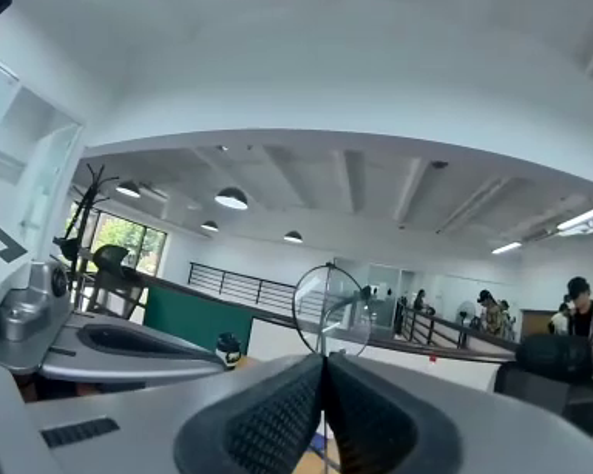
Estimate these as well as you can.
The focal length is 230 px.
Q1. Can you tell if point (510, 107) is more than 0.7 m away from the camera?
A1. Yes.

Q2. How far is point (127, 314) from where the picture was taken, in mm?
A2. Roughly 1128 mm.

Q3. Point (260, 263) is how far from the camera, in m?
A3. Roughly 6.783 m.

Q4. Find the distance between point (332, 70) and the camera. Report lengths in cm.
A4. Roughly 147.6 cm.

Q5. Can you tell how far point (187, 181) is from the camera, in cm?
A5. Roughly 561.5 cm.

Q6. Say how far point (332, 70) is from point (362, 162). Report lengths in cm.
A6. Roughly 279.0 cm.

